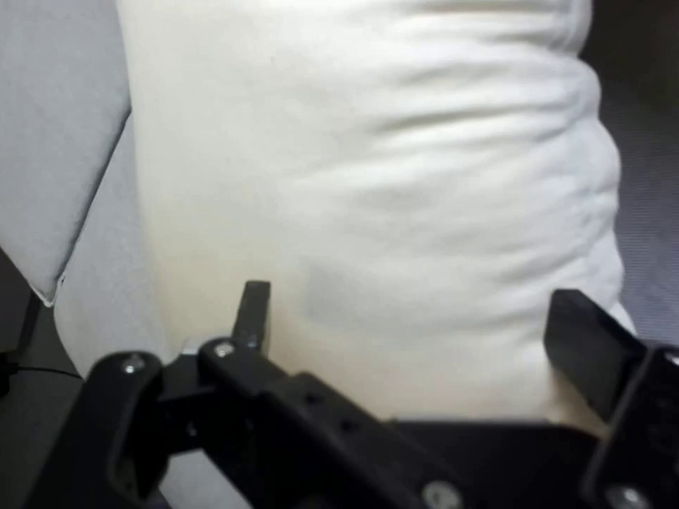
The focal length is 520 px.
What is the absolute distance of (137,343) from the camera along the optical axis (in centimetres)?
46.2

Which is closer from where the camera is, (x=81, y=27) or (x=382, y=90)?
(x=382, y=90)

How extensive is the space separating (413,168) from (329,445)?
98 mm

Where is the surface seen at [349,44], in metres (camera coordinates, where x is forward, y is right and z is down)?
(0.156, 0.003, -0.063)

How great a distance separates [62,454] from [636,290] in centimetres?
27.4

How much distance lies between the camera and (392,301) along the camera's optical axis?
0.558 feet

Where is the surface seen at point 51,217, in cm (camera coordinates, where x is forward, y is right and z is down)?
(55.7, -32.0, -4.1)

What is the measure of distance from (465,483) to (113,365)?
7.1cm

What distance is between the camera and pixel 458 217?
0.160 m

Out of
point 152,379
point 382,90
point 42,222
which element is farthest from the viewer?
point 42,222

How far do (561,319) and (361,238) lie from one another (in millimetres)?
64

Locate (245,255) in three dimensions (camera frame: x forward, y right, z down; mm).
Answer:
(195, -36, 0)

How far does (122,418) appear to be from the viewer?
0.089m

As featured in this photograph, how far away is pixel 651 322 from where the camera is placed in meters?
0.273

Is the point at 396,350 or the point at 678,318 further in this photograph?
the point at 678,318

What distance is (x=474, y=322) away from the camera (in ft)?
0.546

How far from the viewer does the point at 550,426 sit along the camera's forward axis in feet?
0.327

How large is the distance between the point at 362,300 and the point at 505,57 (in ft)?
0.277

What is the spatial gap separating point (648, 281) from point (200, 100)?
23.2cm

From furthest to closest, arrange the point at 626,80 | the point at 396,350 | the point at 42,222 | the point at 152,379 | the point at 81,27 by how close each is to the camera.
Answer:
1. the point at 42,222
2. the point at 81,27
3. the point at 626,80
4. the point at 396,350
5. the point at 152,379

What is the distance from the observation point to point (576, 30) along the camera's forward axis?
0.158 meters

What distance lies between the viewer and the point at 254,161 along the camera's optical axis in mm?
182

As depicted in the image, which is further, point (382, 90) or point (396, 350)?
point (396, 350)
